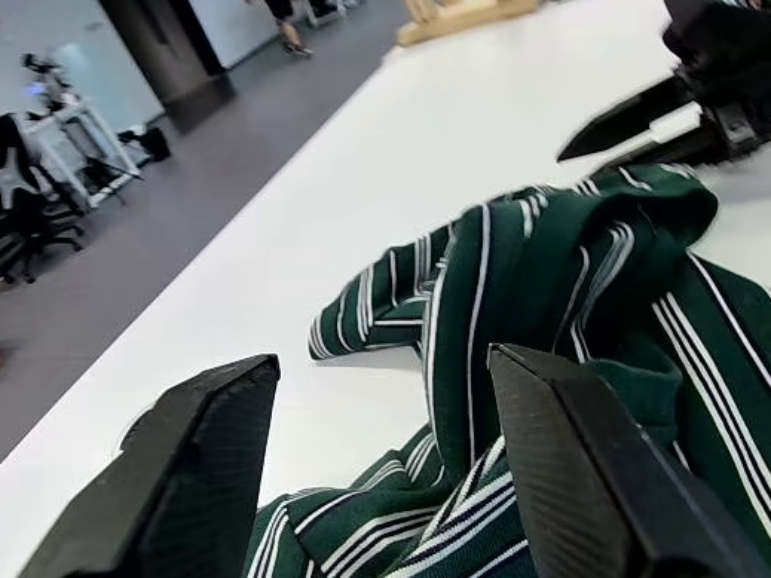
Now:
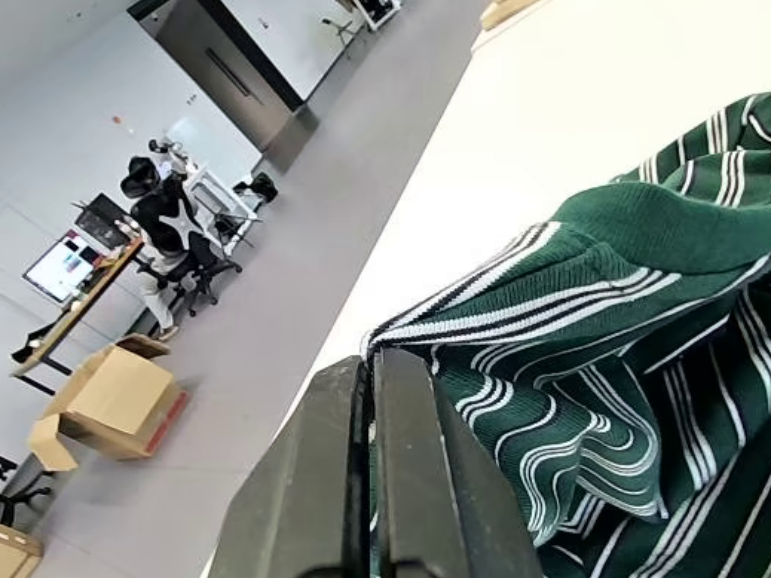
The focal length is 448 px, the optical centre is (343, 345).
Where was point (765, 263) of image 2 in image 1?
moved
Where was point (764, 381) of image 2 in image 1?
moved
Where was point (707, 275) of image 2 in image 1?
moved
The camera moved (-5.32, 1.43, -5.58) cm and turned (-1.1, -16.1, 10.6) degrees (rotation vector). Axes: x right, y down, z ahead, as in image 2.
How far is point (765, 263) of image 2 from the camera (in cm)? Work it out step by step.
Same point in image 1: it moved, so can't triangulate
Depth ≈ 11.5 cm
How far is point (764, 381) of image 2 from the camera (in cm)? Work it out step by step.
Same point in image 1: it moved, so can't triangulate
Depth ≈ 15.3 cm
